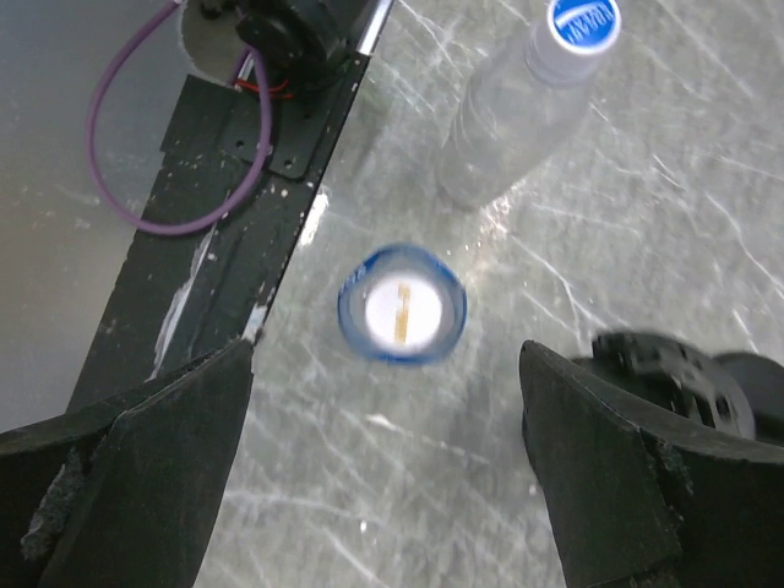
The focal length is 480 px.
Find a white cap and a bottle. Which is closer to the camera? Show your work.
White cap: at (578, 31), depth ~ 18.3 cm
Bottle: at (527, 101), depth ~ 22.3 cm
Compare the depths: 18.3 < 22.3
Closer to the camera: white cap
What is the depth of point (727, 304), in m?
0.408
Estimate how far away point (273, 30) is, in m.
0.271
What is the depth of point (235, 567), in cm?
38.5
